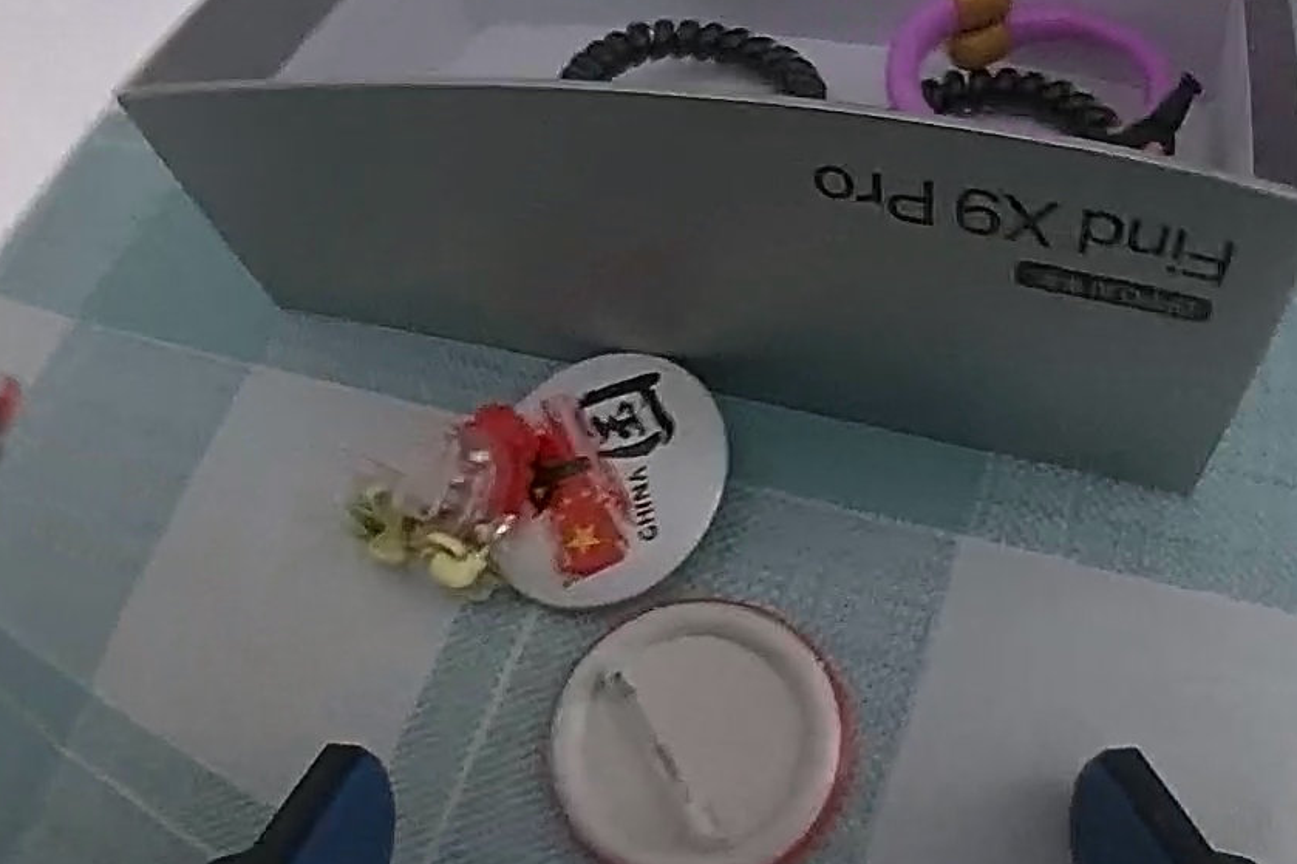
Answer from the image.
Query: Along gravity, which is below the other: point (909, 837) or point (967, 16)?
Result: Point (909, 837)
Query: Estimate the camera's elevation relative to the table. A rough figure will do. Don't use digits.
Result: Thirteen centimetres
